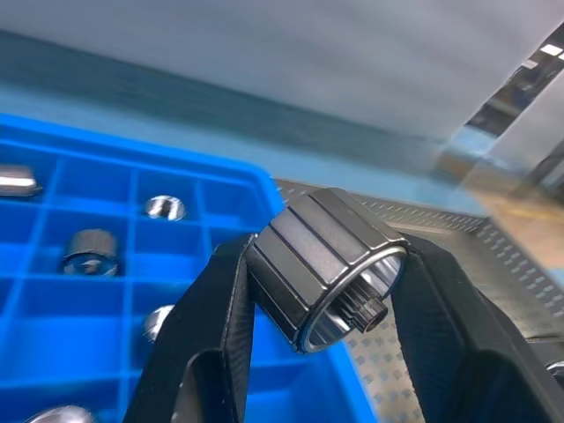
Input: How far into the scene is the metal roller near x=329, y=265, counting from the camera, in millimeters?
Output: 79 mm
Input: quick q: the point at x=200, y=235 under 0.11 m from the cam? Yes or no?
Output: no
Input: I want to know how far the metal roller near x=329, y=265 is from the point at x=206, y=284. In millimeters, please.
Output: 28 mm
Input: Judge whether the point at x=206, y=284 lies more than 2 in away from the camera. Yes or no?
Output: yes
